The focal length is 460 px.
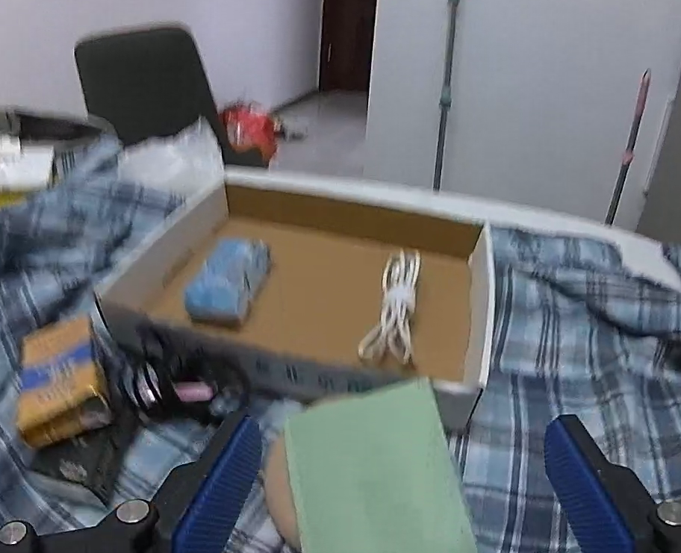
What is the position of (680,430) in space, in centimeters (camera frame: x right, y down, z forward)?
(21.5, 9.8, 22.2)

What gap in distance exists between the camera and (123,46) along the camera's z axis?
0.848 meters

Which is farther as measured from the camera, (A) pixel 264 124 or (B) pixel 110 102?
(A) pixel 264 124

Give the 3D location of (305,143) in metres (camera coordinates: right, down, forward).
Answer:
(-0.245, -0.870, 2.926)

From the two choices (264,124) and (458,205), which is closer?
(458,205)

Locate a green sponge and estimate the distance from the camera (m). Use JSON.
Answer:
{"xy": [382, 501], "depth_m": 0.164}

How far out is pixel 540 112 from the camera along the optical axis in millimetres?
1217

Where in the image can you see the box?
[479, 315]

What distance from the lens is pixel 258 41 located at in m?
2.911

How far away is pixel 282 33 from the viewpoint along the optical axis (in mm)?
3167

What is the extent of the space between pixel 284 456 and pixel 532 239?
337mm

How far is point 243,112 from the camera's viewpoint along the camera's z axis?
2373 mm

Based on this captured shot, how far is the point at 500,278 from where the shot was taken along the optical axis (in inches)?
14.31

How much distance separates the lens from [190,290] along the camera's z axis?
296mm

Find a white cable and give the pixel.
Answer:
(397, 307)

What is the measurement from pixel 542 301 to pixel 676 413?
0.463 feet

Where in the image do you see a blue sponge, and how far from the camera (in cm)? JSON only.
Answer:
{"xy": [229, 281], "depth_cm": 30.2}

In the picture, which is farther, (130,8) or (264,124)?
(264,124)

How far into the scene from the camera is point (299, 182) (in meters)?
0.525

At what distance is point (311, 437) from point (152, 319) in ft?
0.397

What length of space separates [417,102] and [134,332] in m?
1.267
